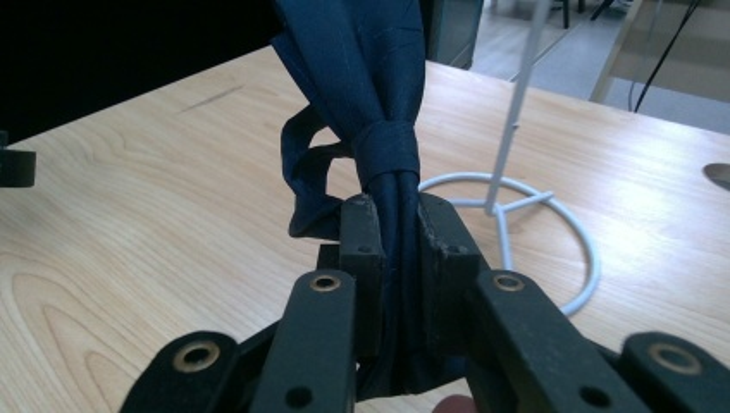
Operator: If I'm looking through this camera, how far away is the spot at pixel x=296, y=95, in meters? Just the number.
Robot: 0.419
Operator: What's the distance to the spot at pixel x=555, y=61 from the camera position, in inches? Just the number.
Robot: 88.4
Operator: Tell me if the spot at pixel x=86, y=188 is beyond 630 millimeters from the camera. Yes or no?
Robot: no
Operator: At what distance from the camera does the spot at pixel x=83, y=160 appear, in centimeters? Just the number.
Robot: 32.4
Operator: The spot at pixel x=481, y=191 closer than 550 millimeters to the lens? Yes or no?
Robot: yes
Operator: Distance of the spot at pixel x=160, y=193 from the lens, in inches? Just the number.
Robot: 11.4
